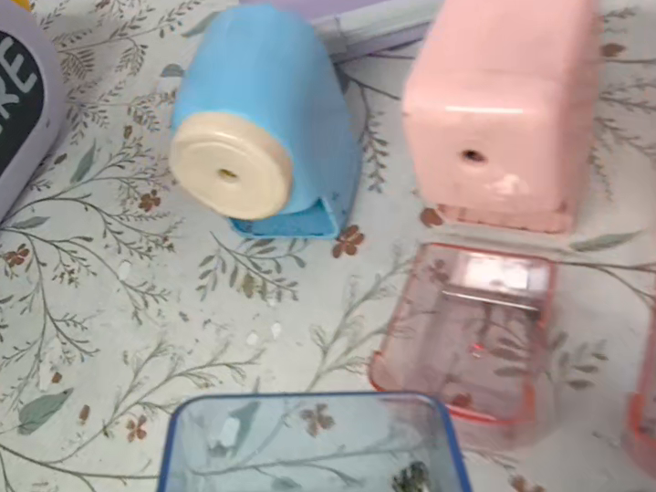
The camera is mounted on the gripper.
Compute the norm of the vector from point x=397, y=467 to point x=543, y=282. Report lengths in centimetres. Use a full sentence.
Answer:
Point x=397, y=467 and point x=543, y=282 are 14.1 centimetres apart.
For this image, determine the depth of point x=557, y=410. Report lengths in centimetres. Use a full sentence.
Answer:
Point x=557, y=410 is at a depth of 21.4 centimetres.
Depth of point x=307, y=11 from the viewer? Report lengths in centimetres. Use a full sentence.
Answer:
From where the picture was taken, point x=307, y=11 is about 32.7 centimetres away.
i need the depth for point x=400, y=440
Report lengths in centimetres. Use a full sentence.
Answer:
In this image, the depth of point x=400, y=440 is roughly 12.5 centimetres.
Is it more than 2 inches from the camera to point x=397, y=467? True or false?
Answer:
true
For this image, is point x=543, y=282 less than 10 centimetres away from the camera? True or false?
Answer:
false
